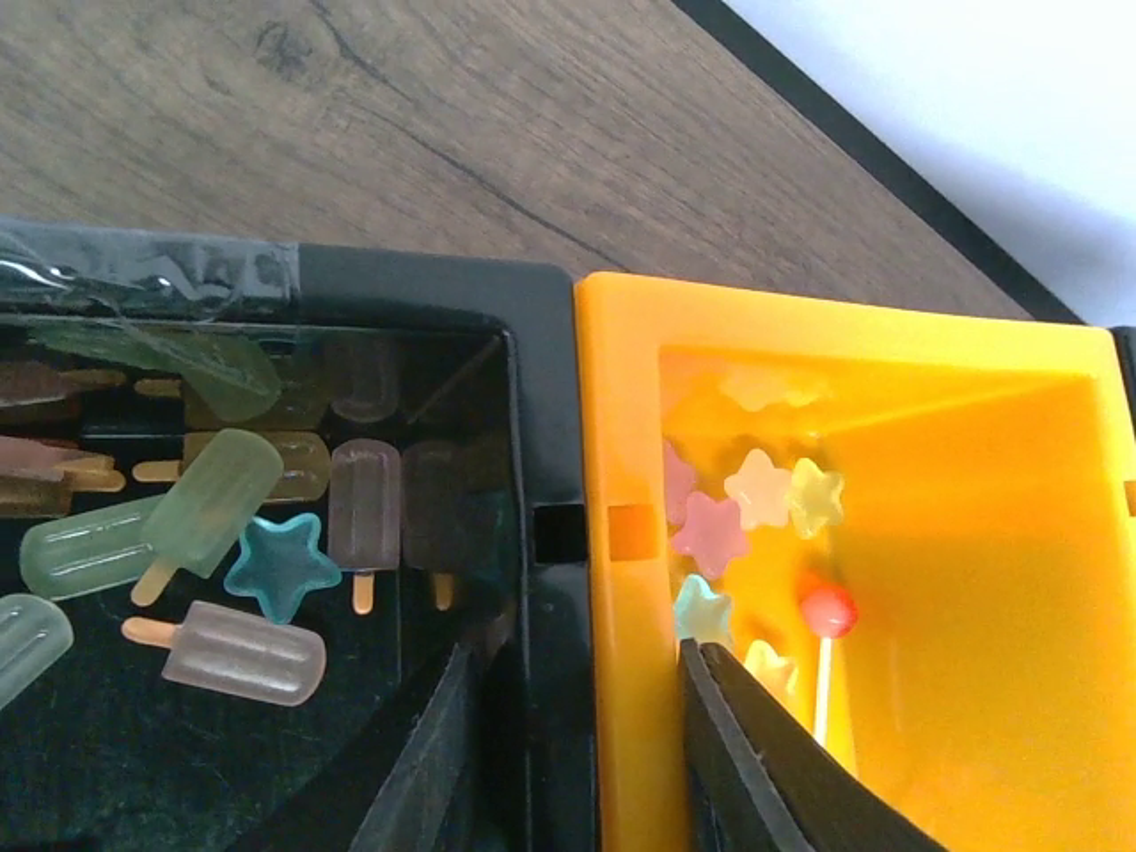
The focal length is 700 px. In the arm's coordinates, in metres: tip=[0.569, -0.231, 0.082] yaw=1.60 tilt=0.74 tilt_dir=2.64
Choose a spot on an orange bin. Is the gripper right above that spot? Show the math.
Orange bin: pixel (613, 409)
Where the gripper would land: (579, 685)
Error right in the image ≈ -0.001 m
Error up in the image ≈ 0.036 m
Image right, in the arm's axes = (cos(yaw), sin(yaw)) = (cos(1.60), sin(1.60)) = (-0.029, 1.000)
Image up, in the arm's axes = (-sin(yaw), cos(yaw)) = (-1.000, -0.029)
Move = error right × image right + error up × image up = -0.001 × (-0.029, 1.000) + 0.036 × (-1.000, -0.029) = (-0.036, -0.002) m
Goal = tip + move = (0.569, -0.231) + (-0.036, -0.002) = (0.533, -0.233) m
Length of the move = √((-0.036)² + (-0.002)²) = 0.036 m
Lined up (within 0.02 m)? 0.036 ≥ 0.02, so no
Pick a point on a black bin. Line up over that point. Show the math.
Black bin: pixel (355, 293)
Where the gripper would land: (579, 685)
Error right in the image ≈ -0.033 m
Error up in the image ≈ 0.047 m
Image right, in the arm's axes = (cos(yaw), sin(yaw)) = (cos(1.60), sin(1.60)) = (-0.029, 1.000)
Image up, in the arm's axes = (-sin(yaw), cos(yaw)) = (-1.000, -0.029)
Move = error right × image right + error up × image up = -0.033 × (-0.029, 1.000) + 0.047 × (-1.000, -0.029) = (-0.046, -0.034) m
Goal = tip + move = (0.569, -0.231) + (-0.046, -0.034) = (0.523, -0.265) m
Length of the move = √((-0.046)² + (-0.034)²) = 0.057 m
Lined up before the move (within 0.02 m)? 0.057 ≥ 0.02, so no
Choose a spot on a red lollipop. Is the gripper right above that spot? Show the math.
Red lollipop: pixel (828, 613)
Where the gripper would land: (579, 685)
Error right in the image ≈ 0.094 m
Error up in the image ≈ 0.003 m
Image right, in the arm's axes = (cos(yaw), sin(yaw)) = (cos(1.60), sin(1.60)) = (-0.029, 1.000)
Image up, in the arm's axes = (-sin(yaw), cos(yaw)) = (-1.000, -0.029)
Move = error right × image right + error up × image up = 0.094 × (-0.029, 1.000) + 0.003 × (-1.000, -0.029) = (-0.006, 0.094) m
Goal = tip + move = (0.569, -0.231) + (-0.006, 0.094) = (0.563, -0.137) m
Length of the move = √((-0.006)² + 0.094²) = 0.094 m
Lined up (within 0.02 m)? 0.094 ≥ 0.02, so no
